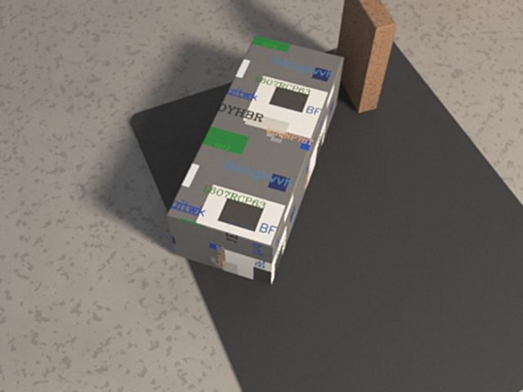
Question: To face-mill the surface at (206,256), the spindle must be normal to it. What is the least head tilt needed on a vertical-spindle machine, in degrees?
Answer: 90 degrees

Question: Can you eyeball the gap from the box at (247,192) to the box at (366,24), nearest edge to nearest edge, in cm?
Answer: 1.5cm

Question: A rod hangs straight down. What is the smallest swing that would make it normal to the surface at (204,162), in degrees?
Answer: 0 degrees

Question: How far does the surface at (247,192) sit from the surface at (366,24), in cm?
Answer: 16.2cm

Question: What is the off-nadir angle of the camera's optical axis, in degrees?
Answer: 32 degrees

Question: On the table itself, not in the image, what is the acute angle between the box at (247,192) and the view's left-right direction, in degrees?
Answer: 71 degrees

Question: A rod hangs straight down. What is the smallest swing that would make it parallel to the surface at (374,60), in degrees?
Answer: 0 degrees

